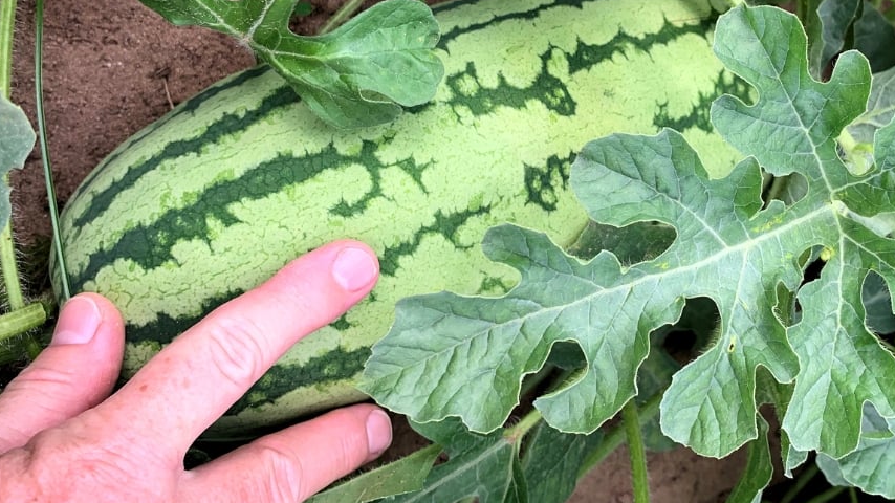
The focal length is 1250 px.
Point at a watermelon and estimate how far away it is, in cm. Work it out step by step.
Pixel: (388, 174)
Edges: (77, 289), (710, 34)
Size in pixels = √((710 - 77)² + (289 - 34)²) = 682 px
True size ≈ 20.0 cm
Distance from the camera = focal length × true size / size in pixels = 1250 × 20.0 / 682 = 36.7 cm
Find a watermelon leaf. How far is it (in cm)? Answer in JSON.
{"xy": [712, 268], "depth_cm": 35.4}
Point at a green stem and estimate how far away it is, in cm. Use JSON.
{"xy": [41, 131], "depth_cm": 39.7}
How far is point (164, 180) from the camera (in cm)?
35.7
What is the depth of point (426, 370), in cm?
33.5
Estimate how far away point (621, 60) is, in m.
0.384
